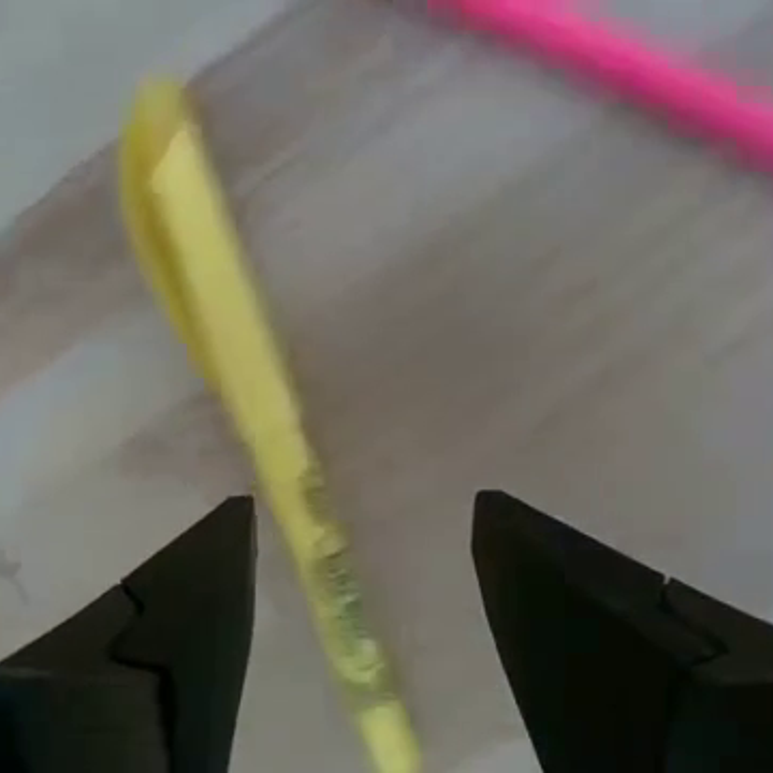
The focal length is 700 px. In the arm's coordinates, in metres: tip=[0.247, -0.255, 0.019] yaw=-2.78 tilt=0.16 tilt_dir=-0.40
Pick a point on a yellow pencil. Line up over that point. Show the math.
Yellow pencil: at (245, 409)
Spot straight below the gripper: (363, 475)
Gap right in the picture ≈ -0.020 m
Gap up in the picture ≈ 0.014 m
Picture right, in the arm's axes = (cos(yaw), sin(yaw)) = (cos(-2.78), sin(-2.78)) = (-0.935, -0.354)
Picture up, in the arm's axes = (-sin(yaw), cos(yaw)) = (0.354, -0.935)
Move = gap right × picture right + gap up × picture up = -0.020 × (-0.935, -0.354) + 0.014 × (0.354, -0.935) = (0.024, -0.006) m
Target = tip + move = (0.247, -0.255) + (0.024, -0.006) = (0.271, -0.261) m
Distance to move = √(0.024² + (-0.006)²) = 0.025 m
Lined up before the move (within 0.02 m)? 0.025 ≥ 0.02, so no
